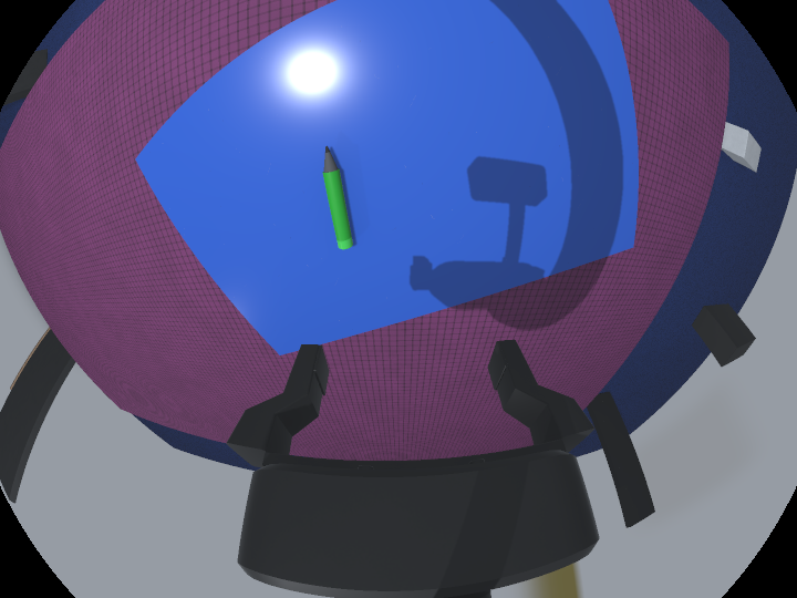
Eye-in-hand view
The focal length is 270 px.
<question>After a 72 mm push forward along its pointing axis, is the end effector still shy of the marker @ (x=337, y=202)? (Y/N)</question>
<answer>Y</answer>
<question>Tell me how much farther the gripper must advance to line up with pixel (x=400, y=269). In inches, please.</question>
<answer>Close to 7.5 in.</answer>
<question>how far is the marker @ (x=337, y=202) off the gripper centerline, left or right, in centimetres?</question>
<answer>About 6.1 cm left, I think.</answer>
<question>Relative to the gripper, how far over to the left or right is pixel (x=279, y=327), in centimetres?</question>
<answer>For pixel (x=279, y=327): 17.8 cm left.</answer>
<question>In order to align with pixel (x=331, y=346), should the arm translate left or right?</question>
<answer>Looks like left.</answer>
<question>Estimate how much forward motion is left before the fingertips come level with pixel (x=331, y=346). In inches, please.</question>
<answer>It's 7.7 in.</answer>
